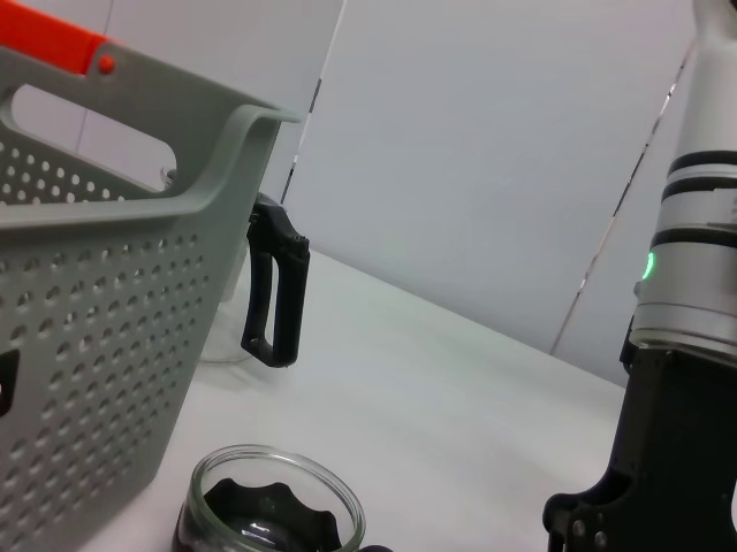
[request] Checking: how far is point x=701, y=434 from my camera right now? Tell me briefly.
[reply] Estimated at 10.3 in.
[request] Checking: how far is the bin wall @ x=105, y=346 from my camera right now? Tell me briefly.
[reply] Estimated at 9.3 in.
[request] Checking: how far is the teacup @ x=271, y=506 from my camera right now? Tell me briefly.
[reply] Estimated at 12.5 in.
